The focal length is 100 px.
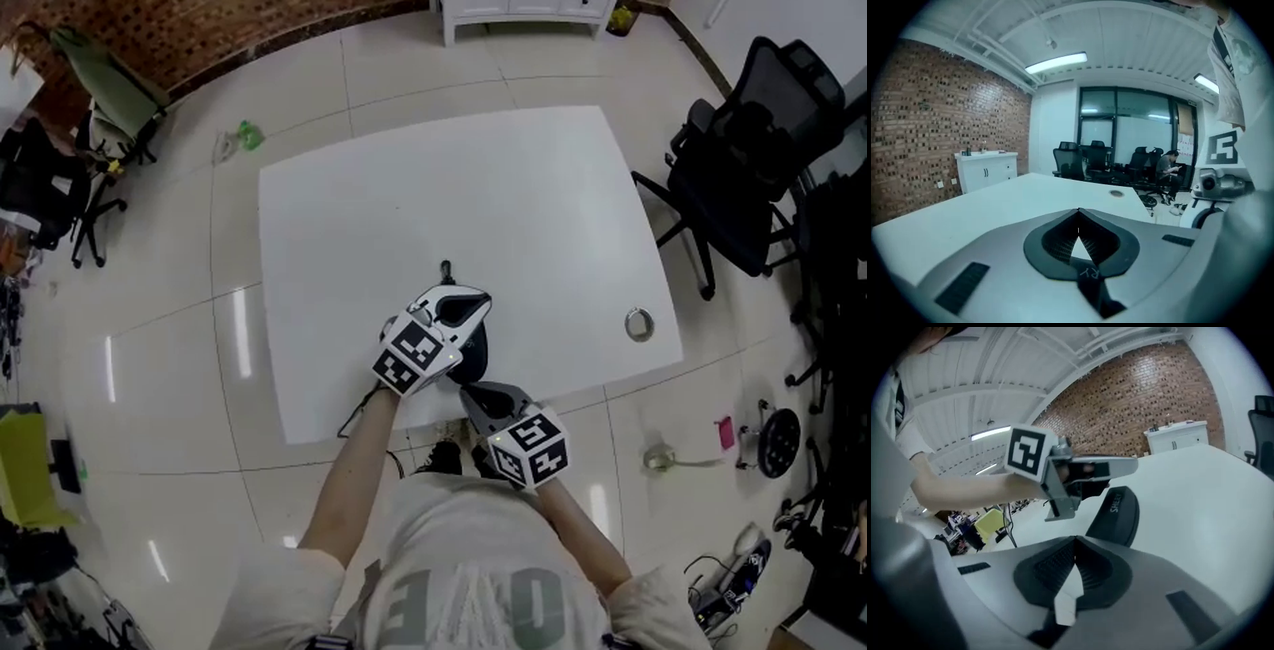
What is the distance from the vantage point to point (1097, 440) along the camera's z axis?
1943 mm

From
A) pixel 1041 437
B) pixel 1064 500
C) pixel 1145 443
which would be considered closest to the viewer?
pixel 1041 437

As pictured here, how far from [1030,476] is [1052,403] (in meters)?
2.806

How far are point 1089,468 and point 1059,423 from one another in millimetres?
2584

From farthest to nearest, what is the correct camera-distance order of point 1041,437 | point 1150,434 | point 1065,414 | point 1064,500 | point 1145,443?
point 1065,414
point 1145,443
point 1150,434
point 1064,500
point 1041,437

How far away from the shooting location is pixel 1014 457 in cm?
11.5

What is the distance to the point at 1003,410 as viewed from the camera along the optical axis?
1.751m

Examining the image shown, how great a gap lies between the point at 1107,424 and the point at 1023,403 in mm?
2247

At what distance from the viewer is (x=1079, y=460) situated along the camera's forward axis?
0.123 metres

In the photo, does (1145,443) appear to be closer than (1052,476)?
No

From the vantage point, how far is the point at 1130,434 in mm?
1535

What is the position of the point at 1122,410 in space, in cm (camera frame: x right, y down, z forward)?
(91.6, -143.2, 137.5)

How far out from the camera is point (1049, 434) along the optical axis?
10.0cm

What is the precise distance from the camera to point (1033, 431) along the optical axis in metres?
0.101

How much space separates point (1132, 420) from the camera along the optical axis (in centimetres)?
138.9

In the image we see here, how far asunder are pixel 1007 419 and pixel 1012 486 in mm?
3385

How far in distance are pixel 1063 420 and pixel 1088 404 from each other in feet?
2.367

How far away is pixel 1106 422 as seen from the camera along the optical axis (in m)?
1.650

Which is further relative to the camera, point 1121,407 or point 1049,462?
point 1121,407

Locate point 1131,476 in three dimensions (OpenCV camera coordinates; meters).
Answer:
(0.230, -0.046, 0.340)

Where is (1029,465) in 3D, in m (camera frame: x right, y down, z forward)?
(-0.054, -0.029, 0.114)

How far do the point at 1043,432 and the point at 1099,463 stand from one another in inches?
3.18

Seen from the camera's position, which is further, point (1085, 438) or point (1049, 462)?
point (1085, 438)
